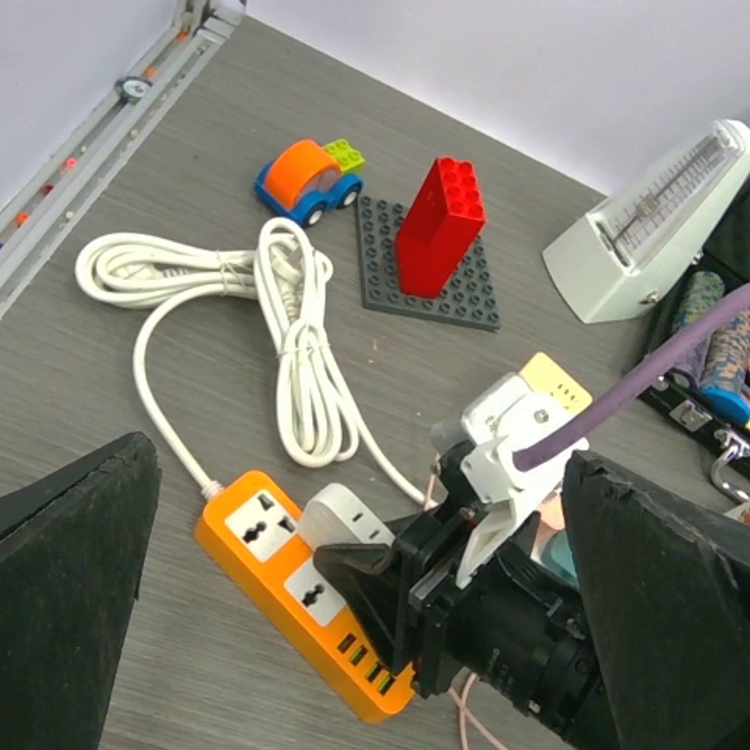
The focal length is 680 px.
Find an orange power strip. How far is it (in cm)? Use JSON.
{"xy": [249, 538], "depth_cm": 39.9}
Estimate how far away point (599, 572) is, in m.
0.124
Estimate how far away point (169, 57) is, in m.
0.709
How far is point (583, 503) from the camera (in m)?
0.133
